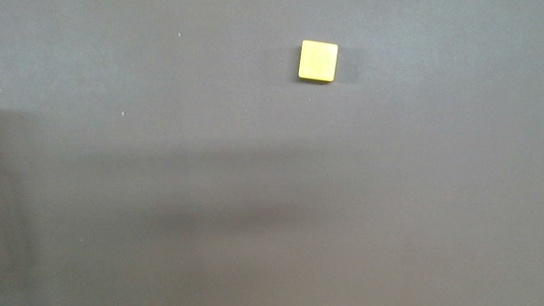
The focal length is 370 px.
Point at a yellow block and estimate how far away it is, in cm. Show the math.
Position in the image: (318, 55)
Edges: (315, 80), (320, 41)
Size in the image = sqrt((320 - 315)^2 + (80 - 41)^2) = 39 px
Real size: about 5.2 cm
Depth = focal length * real size / size in the image = 370 * 5.2 / 39 = 49.3 cm
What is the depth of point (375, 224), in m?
0.622
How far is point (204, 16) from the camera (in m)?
0.553
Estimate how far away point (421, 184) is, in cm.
60.3
